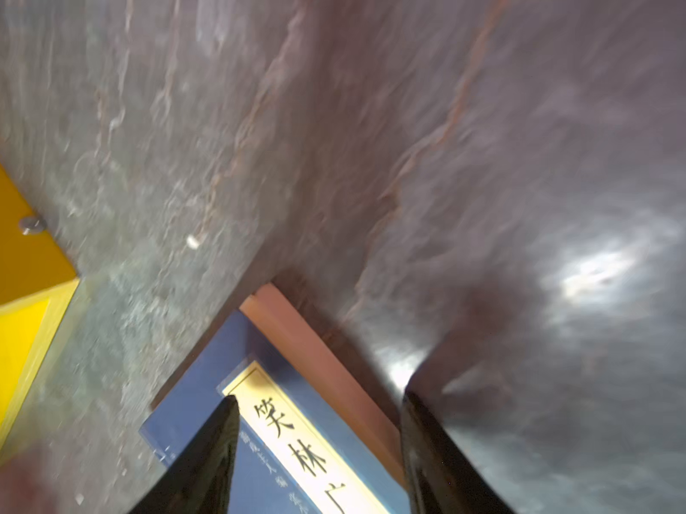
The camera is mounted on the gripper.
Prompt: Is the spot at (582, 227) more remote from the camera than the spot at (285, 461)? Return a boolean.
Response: false

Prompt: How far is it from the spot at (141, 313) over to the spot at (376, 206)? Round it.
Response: 13 centimetres

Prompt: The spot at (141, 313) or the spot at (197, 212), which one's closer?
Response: the spot at (197, 212)

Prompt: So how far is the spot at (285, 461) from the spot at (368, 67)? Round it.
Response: 12 centimetres

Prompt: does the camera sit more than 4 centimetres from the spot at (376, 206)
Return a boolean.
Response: true

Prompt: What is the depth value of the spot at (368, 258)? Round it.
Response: 9 centimetres

